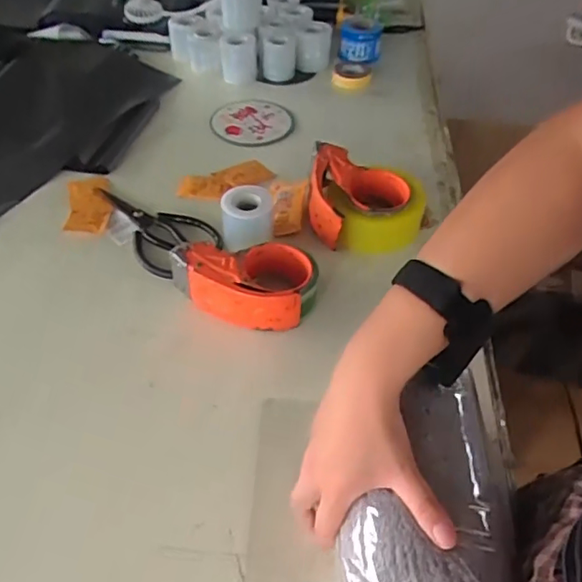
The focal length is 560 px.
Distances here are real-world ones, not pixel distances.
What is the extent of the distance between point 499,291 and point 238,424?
0.940 feet

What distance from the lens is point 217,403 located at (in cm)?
56.5

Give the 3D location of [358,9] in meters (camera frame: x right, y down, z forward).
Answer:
(0.142, -0.594, 1.209)

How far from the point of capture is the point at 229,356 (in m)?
0.601

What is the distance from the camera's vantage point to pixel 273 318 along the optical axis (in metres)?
0.608

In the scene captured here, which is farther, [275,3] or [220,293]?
[275,3]

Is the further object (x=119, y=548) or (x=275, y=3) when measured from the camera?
(x=275, y=3)

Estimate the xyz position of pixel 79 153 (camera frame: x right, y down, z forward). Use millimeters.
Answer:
(-311, -202, 819)

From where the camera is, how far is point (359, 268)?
740 mm

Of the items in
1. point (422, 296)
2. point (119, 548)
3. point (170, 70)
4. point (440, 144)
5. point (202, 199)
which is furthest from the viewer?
point (170, 70)

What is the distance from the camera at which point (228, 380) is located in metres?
0.578

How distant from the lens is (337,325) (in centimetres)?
67.3

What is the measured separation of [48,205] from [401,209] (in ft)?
1.547

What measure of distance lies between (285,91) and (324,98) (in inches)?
2.89

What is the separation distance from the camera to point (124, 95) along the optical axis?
1.178 m

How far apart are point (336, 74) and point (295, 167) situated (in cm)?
24.0

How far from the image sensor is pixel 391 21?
1279 mm

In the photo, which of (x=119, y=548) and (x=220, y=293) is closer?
(x=119, y=548)

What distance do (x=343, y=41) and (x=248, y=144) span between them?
1.277ft

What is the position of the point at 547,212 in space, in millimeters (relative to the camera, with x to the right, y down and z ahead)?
(163, -50, 364)

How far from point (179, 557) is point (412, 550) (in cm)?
20.4

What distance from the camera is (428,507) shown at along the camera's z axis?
374 mm

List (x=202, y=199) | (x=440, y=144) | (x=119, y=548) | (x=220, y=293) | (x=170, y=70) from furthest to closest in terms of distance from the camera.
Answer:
(x=170, y=70), (x=440, y=144), (x=202, y=199), (x=220, y=293), (x=119, y=548)
